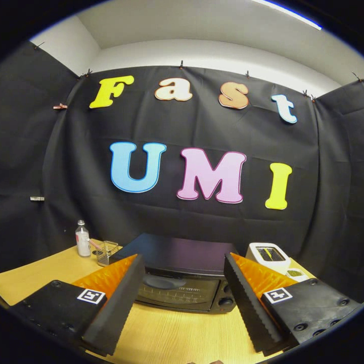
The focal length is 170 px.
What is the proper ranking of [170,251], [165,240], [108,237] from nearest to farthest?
[170,251] → [165,240] → [108,237]

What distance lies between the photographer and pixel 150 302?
0.309 metres

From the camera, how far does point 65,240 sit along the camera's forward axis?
2.594 feet

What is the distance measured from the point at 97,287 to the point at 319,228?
1.247 m

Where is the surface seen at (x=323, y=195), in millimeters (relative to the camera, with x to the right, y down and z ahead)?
(963, 95, 820)

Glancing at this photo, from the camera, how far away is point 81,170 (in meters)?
0.821

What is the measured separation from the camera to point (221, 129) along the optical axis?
89.2 cm

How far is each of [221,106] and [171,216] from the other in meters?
0.806

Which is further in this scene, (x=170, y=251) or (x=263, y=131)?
(x=263, y=131)

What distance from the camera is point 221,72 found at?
917 millimetres

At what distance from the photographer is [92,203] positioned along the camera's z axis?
31.91 inches

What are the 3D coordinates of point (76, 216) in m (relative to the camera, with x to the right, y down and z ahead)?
(-0.638, 0.227, 0.829)

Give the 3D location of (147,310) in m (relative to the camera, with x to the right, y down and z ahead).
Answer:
(-0.092, 0.382, 0.297)

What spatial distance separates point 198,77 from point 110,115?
657mm

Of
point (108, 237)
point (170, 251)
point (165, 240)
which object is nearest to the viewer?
point (170, 251)

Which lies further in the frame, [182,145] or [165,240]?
[182,145]

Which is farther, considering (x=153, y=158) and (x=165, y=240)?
(x=153, y=158)

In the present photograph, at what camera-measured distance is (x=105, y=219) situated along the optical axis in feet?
2.689

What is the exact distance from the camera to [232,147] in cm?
88.7

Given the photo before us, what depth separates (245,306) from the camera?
0.063 meters

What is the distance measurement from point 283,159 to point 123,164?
3.102 ft

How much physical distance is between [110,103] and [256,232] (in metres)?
1.292

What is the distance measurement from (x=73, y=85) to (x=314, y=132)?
6.304ft
